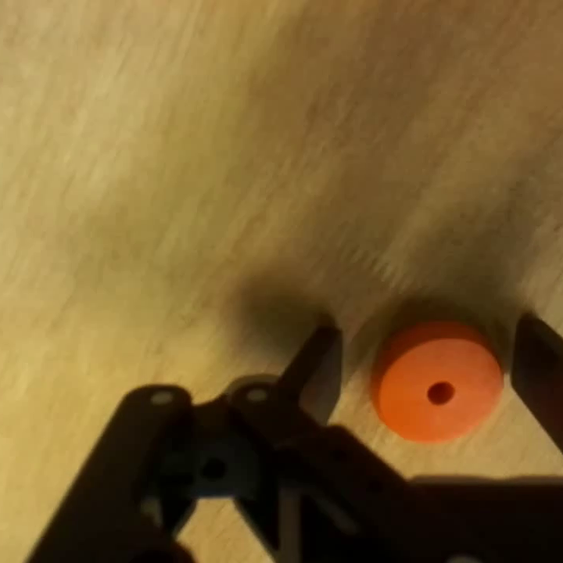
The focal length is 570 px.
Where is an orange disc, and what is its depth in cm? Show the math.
Location: (439, 374)
Endpoints: (377, 410), (491, 353)
Apparent span = sqrt((491 - 377)^2 + (410 - 353)^2) = 127 px
Physical span: about 3.5 cm
Depth = focal length * physical span / apparent span = 570 * 3.5 / 127 = 15.7 cm
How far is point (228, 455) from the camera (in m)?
0.114
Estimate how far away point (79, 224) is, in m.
0.140
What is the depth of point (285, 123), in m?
0.135
